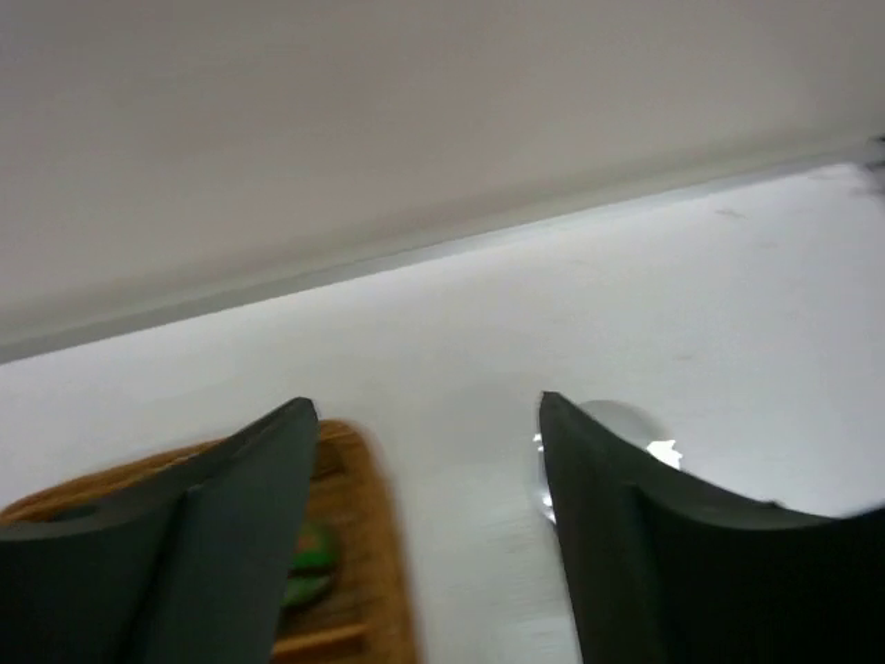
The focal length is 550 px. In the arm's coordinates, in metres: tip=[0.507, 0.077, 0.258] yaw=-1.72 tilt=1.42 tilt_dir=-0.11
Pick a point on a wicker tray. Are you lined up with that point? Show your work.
Wicker tray: pixel (361, 623)
Going straight down, the gripper lands at: (516, 552)
Offset right in the image ≈ -0.081 m
Offset up in the image ≈ -0.042 m
Image right, in the arm's axes = (cos(yaw), sin(yaw)) = (cos(-1.72), sin(-1.72)) = (-0.149, -0.989)
Image up, in the arm's axes = (-sin(yaw), cos(yaw)) = (0.989, -0.149)
Move = offset right · image right + offset up · image up = -0.081 · (-0.149, -0.989) + (-0.042) · (0.989, -0.149) = (-0.029, 0.086) m
Target = tip + move = (0.507, 0.077) + (-0.029, 0.086) = (0.478, 0.163) m
Length of the move = √((-0.029)² + 0.086²) = 0.091 m
Lined up (within 0.02 m)? 0.091 ≥ 0.02, so no
